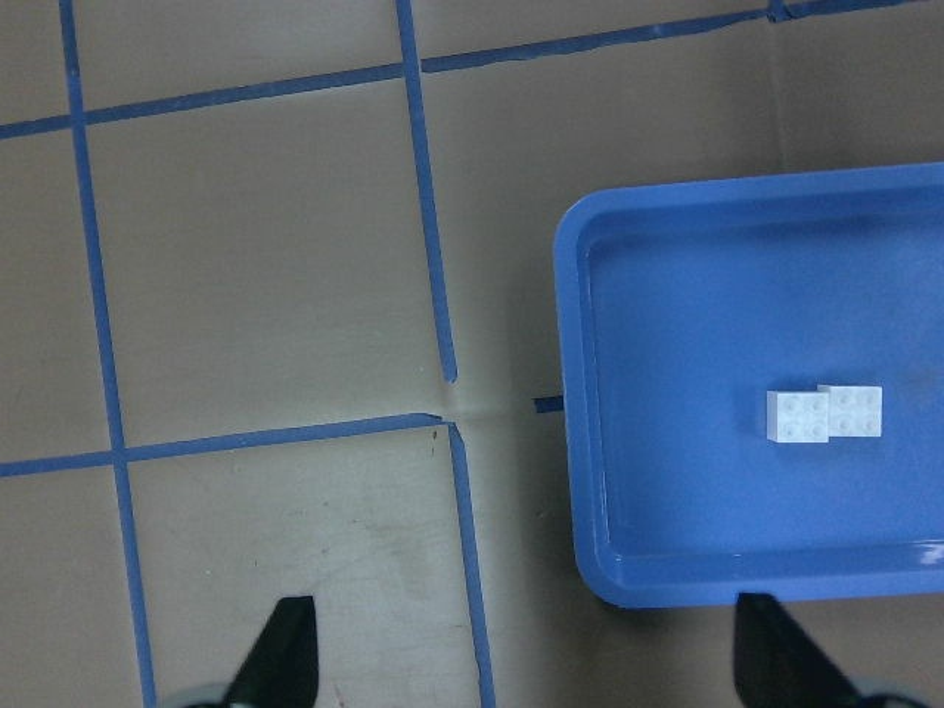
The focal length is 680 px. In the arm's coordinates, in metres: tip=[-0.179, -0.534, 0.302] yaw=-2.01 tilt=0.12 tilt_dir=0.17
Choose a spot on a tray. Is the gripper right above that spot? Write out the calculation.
Tray: at (710, 294)
Going straight down, the gripper lands at: (524, 434)
Offset right in the image ≈ 0.125 m
Offset up in the image ≈ 0.094 m
Image right, in the arm's axes = (cos(yaw), sin(yaw)) = (cos(-2.01), sin(-2.01)) = (-0.425, -0.905)
Image up, in the arm's axes = (-sin(yaw), cos(yaw)) = (0.905, -0.425)
Move = offset right · image right + offset up · image up = 0.125 · (-0.425, -0.905) + 0.094 · (0.905, -0.425) = (0.032, -0.153) m
New position = tip + move = (-0.179, -0.534) + (0.032, -0.153) = (-0.147, -0.687) m
Length of the move = √(0.032² + (-0.153)²) = 0.156 m
Lined up (within 0.02 m)? 0.156 ≥ 0.02, so no
